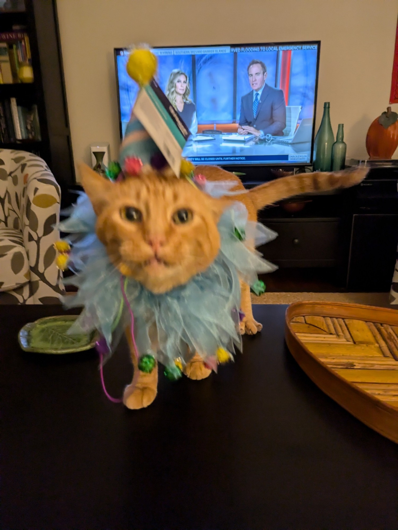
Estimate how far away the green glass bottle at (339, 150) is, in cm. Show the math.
Edge pixels: (340, 123), (337, 170)
Physical span: about 26.1 cm
Span in pixels = sqrt((340 - 337)^2 + (170 - 123)^2) = 47 px
Focal length: about 370 px
Depth = focal length * physical span / span in pixels = 370 * 26.1 / 47 = 205.5 cm
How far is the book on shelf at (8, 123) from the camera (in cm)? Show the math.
Edge pixels: (4, 99), (8, 143)
Physical span: about 26.0 cm
Span in pixels = sqrt((8 - 4)^2 + (143 - 99)^2) = 44 px
Depth = focal length * physical span / span in pixels = 370 * 26.0 / 44 = 218.6 cm
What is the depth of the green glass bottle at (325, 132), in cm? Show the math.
Edge pixels: (329, 102), (320, 171)
Physical span: about 39.5 cm
Span in pixels = sqrt((329 - 320)^2 + (171 - 102)^2) = 70 px
Depth = focal length * physical span / span in pixels = 370 * 39.5 / 70 = 208.8 cm
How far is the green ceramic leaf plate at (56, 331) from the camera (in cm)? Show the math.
Edge pixels: (17, 339), (96, 333)
Physical span: about 14.6 cm
Span in pixels = sqrt((96 - 17)^2 + (339 - 333)^2) = 79 px
Depth = focal length * physical span / span in pixels = 370 * 14.6 / 79 = 68.4 cm
